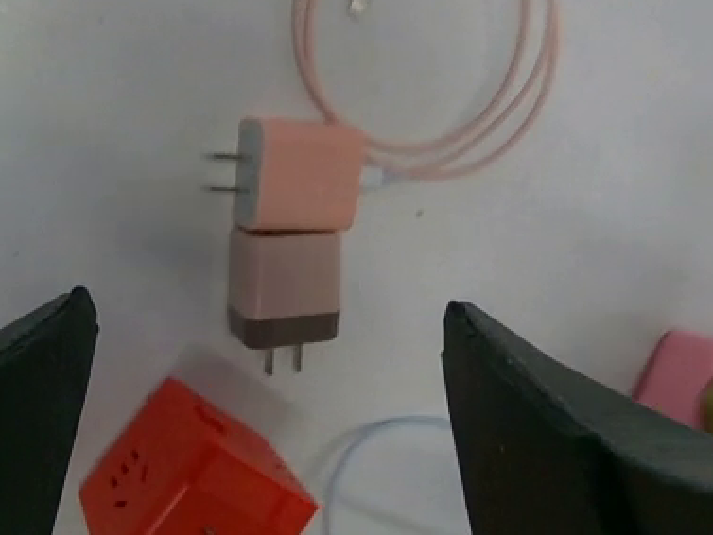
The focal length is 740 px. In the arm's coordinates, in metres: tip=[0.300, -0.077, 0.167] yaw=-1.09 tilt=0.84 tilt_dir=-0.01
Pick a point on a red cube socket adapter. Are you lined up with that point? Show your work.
Red cube socket adapter: pixel (195, 509)
Spot straight below the gripper: (98, 214)
Offset right in the picture ≈ 0.018 m
Offset up in the picture ≈ -0.096 m
Picture right, in the arm's axes = (cos(yaw), sin(yaw)) = (cos(-1.09), sin(-1.09)) = (0.462, -0.887)
Picture up, in the arm's axes = (-sin(yaw), cos(yaw)) = (0.887, 0.462)
Move = offset right · picture right + offset up · picture up = 0.018 · (0.462, -0.887) + (-0.096) · (0.887, 0.462) = (-0.077, -0.060) m
New position = tip + move = (0.300, -0.077) + (-0.077, -0.060) = (0.223, -0.137) m
Distance to move = √((-0.077)² + (-0.060)²) = 0.098 m
Lined up (within 0.02 m)? 0.098 ≥ 0.02, so no
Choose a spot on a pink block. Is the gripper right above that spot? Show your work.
Pink block: pixel (687, 362)
Spot straight below the gripper: (98, 214)
Offset right in the picture ≈ 0.316 m
Offset up in the picture ≈ -0.098 m
Picture right, in the arm's axes = (cos(yaw), sin(yaw)) = (cos(-1.09), sin(-1.09)) = (0.462, -0.887)
Picture up, in the arm's axes = (-sin(yaw), cos(yaw)) = (0.887, 0.462)
Move = offset right · picture right + offset up · picture up = 0.316 · (0.462, -0.887) + (-0.098) · (0.887, 0.462) = (0.059, -0.326) m
New position = tip + move = (0.300, -0.077) + (0.059, -0.326) = (0.359, -0.403) m
Distance to move = √(0.059² + (-0.326)²) = 0.331 m
Lined up (within 0.02 m)? 0.331 ≥ 0.02, so no
